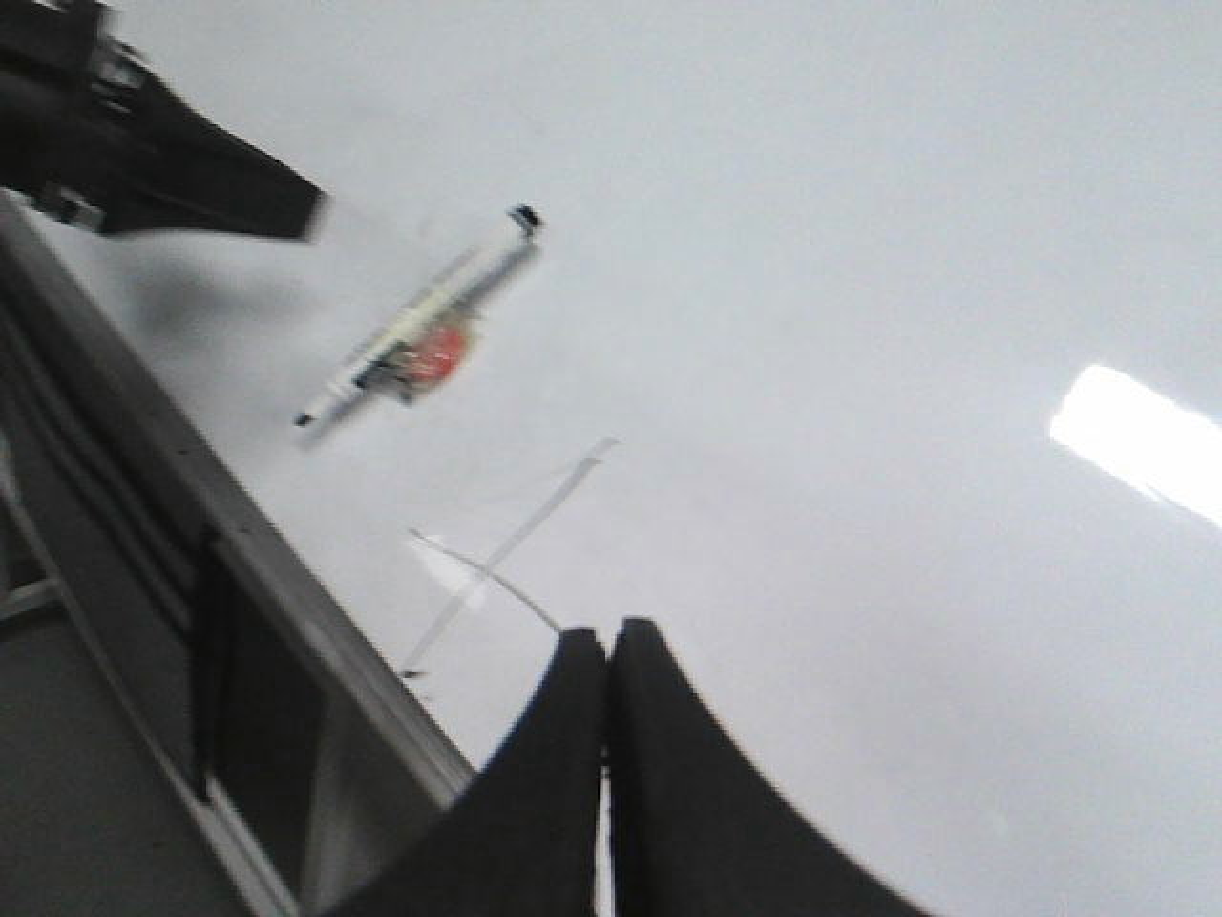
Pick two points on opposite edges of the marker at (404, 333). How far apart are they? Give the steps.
True size: about 14.7 cm
Edges: (299, 425), (537, 218)
Size in pixels = sqrt((537 - 299)^2 + (425 - 218)^2) = 315 px
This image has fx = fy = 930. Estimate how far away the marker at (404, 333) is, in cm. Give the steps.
Depth = focal length * true size / size in pixels = 930 * 14.7 / 315 = 43.4 cm
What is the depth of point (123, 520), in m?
0.63
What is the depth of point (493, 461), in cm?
40.0
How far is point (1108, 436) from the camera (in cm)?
31.5
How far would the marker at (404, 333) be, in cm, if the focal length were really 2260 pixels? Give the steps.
Depth = focal length * true size / size in pixels = 2260 * 14.7 / 315 = 105.5 cm
